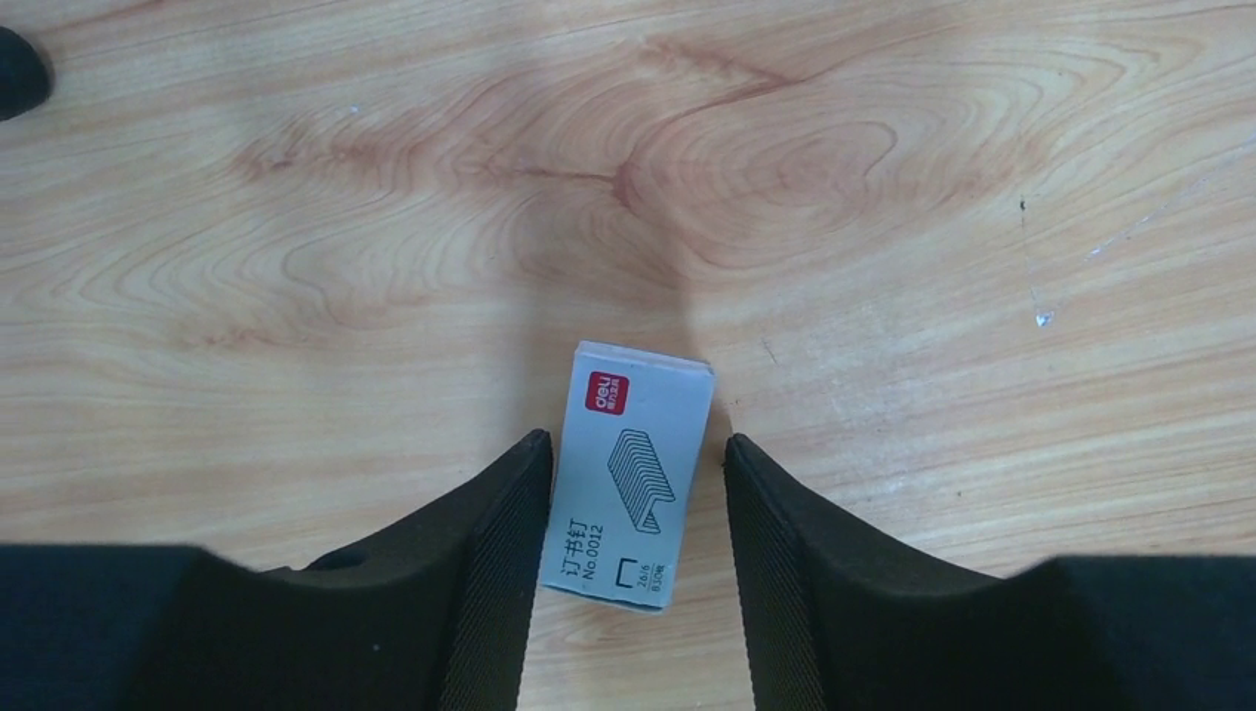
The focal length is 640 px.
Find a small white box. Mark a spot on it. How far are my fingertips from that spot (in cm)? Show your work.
Where the fingertips would meet: at (636, 441), depth ≈ 14.9 cm
Small white box: at (639, 396), depth ≈ 13.5 cm
Forward = object depth − fingertip depth = 13.5 − 14.9 = -1.4 cm
Right of the fingertips ≈ 0.1 cm
Down from the fingertips ≈ -1.1 cm
Distance = √(forward² + right² + down²) = √((-1.4)² + 0.1² + (-1.1)²) = 1.8 cm
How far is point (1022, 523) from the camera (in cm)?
15.3
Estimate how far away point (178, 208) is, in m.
0.149
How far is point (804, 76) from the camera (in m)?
0.139
